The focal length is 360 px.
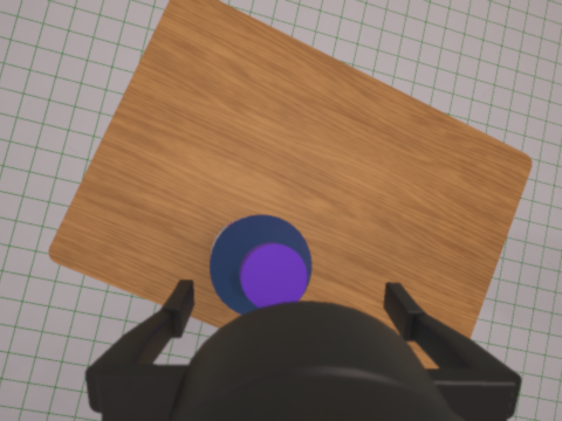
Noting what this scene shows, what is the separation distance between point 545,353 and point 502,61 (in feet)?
0.942

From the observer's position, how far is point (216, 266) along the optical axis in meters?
0.194

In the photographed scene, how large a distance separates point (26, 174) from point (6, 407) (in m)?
0.184

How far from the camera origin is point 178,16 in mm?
306

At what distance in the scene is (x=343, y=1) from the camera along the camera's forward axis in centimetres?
33.4

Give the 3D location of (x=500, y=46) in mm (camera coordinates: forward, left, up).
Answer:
(362, -215, 162)

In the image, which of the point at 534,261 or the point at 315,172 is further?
the point at 534,261

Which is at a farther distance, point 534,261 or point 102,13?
point 534,261

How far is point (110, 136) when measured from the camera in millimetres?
291

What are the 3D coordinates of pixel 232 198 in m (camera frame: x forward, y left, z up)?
(0.307, 0.043, 0.011)

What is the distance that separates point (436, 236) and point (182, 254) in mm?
233

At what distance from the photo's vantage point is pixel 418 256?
13.25 inches

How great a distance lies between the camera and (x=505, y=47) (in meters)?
0.363

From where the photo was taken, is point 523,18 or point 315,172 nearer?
point 315,172

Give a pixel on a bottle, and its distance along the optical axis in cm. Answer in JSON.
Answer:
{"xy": [262, 266], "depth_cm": 15.9}

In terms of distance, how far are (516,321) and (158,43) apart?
41.7 centimetres

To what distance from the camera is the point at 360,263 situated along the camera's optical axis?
1.069ft

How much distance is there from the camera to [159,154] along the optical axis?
29.8 cm
